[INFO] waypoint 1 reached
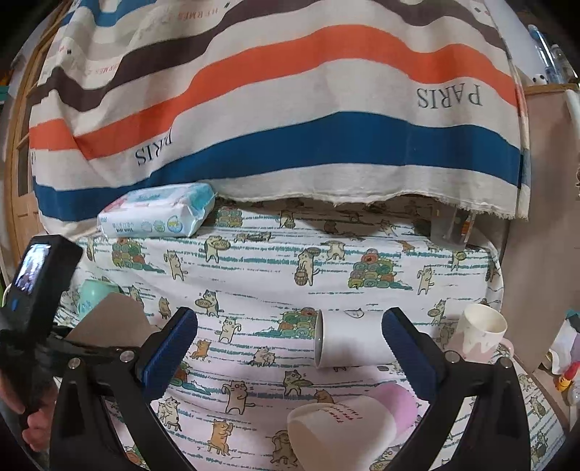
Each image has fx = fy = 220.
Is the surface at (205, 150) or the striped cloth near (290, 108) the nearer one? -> The striped cloth near (290, 108).
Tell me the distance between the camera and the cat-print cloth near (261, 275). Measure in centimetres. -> 30.9 cm.
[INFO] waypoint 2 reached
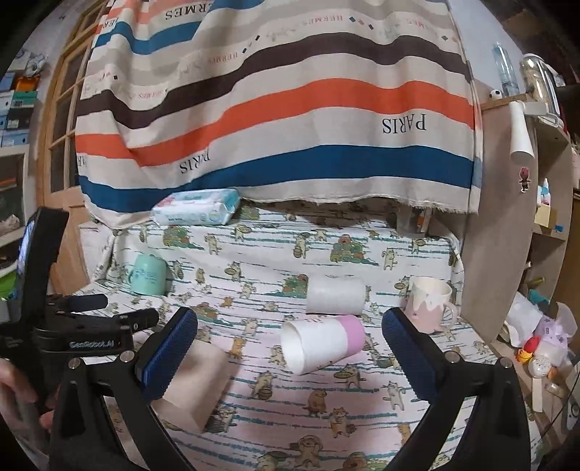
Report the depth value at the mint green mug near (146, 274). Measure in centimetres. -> 43.3 cm.
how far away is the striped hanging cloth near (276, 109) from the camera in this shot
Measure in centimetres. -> 41.2 cm.
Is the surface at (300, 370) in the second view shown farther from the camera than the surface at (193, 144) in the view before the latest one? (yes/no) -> No.
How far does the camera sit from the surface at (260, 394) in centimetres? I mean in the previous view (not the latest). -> 22.4 cm.
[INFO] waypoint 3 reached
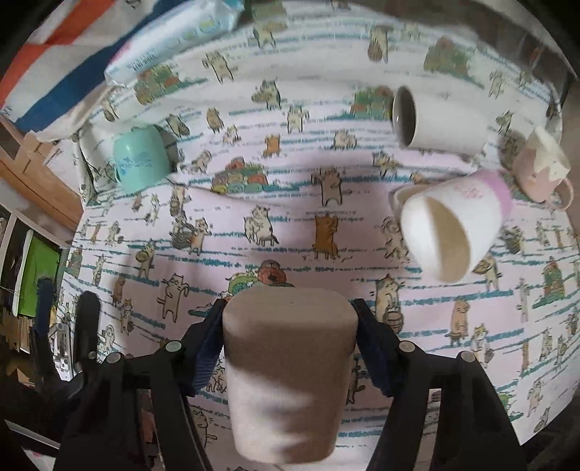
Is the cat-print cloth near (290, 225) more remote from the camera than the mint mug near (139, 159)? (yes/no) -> No.
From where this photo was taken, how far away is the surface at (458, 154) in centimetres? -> 21.4 cm.
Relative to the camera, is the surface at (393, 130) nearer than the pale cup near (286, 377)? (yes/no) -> No.
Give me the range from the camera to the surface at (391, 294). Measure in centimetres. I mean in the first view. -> 32.1 cm.
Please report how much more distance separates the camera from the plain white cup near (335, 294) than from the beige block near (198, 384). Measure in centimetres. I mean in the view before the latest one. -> 21.1 cm.
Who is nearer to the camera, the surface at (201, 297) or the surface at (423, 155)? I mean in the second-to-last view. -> The surface at (423, 155).
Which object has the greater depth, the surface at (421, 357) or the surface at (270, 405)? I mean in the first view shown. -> The surface at (270, 405).
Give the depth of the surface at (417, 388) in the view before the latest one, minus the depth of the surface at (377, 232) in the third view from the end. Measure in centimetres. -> -30.3 cm.
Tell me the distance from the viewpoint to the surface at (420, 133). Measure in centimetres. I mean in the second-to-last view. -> 32.8 cm.
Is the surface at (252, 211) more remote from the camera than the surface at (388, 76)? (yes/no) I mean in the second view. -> Yes.
